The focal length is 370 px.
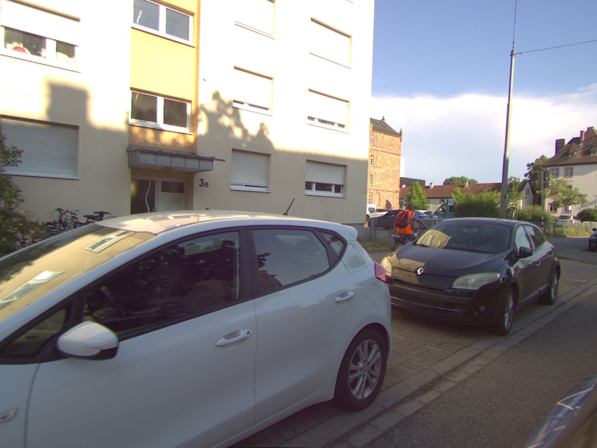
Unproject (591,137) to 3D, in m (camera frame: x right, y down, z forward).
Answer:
(56.00, -15.87, 75.19)

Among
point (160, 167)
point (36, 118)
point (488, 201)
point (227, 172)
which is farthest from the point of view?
point (488, 201)

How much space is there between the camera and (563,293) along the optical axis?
7.75 metres

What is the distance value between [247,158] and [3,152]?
7.48 meters

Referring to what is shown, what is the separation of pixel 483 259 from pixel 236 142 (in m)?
9.48

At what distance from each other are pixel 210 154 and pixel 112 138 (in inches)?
121

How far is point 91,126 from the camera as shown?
9748 millimetres

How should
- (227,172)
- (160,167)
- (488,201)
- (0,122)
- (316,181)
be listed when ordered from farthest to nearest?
(488,201) → (316,181) → (227,172) → (160,167) → (0,122)

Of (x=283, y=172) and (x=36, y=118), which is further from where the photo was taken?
(x=283, y=172)

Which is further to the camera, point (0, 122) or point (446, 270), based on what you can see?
point (0, 122)

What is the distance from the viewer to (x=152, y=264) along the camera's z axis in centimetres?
311

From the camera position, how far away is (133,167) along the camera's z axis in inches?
427

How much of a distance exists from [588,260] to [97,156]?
16.7 metres

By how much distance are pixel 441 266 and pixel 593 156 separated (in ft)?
281

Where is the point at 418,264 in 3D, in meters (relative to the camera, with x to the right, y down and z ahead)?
(1.63, 0.54, 5.24)

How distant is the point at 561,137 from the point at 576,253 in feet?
255

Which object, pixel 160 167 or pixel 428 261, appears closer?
pixel 428 261

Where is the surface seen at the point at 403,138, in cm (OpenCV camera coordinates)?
(2179, -1723, 7949)

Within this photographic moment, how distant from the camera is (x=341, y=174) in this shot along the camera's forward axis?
649 inches

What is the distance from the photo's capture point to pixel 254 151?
13.4 meters

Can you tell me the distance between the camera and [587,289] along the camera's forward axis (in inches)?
332

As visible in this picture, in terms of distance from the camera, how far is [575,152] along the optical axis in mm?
75097

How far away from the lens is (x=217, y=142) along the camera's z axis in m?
12.3
